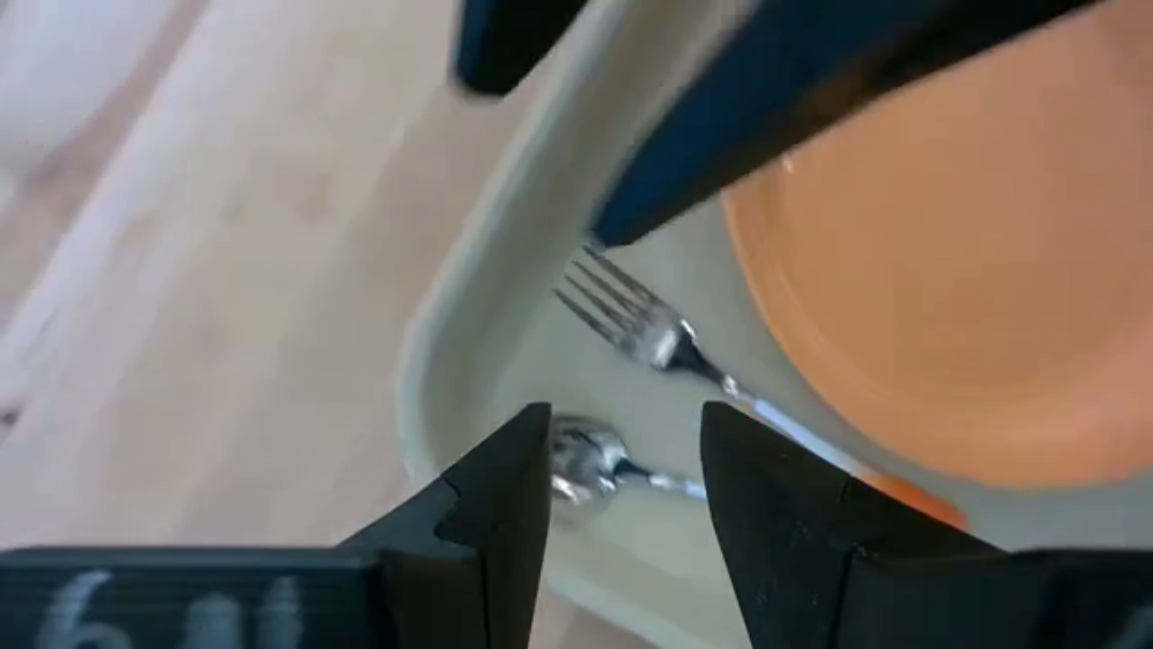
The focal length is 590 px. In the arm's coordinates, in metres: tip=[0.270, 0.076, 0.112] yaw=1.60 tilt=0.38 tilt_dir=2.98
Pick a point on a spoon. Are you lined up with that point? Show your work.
Spoon: pixel (595, 467)
Where the gripper would land: (584, 385)
Gap right in the image ≈ 0.004 m
Gap up in the image ≈ -0.032 m
Image right, in the arm's axes = (cos(yaw), sin(yaw)) = (cos(1.60), sin(1.60)) = (-0.029, 1.000)
Image up, in the arm's axes = (-sin(yaw), cos(yaw)) = (-1.000, -0.029)
Move = gap right × image right + gap up × image up = 0.004 × (-0.029, 1.000) + (-0.032) × (-1.000, -0.029) = (0.032, 0.005) m
Target = tip + move = (0.270, 0.076) + (0.032, 0.005) = (0.302, 0.081) m
Length of the move = √(0.032² + 0.005²) = 0.032 m
Lined up (within 0.02 m)? 0.032 ≥ 0.02, so no
